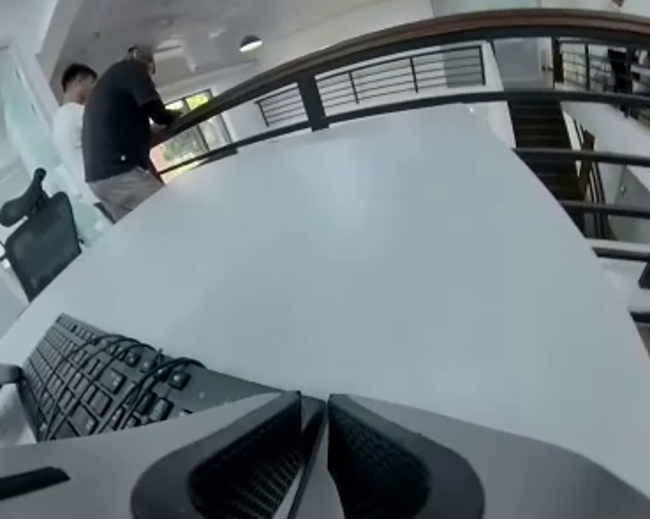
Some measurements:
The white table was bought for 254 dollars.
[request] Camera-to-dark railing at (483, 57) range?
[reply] around 314.0 cm
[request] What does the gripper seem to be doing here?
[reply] Hovering over a table, not holding anything
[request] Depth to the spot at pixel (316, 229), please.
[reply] around 28.3 cm
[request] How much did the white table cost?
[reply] 254 dollars
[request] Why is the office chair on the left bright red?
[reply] The office chair on the left is actually black, not red.
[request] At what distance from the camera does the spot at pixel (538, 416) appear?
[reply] around 9.6 cm
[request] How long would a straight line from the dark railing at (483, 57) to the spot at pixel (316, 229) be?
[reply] around 479.9 cm
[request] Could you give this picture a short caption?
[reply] Gripper view of a white table beside a railing
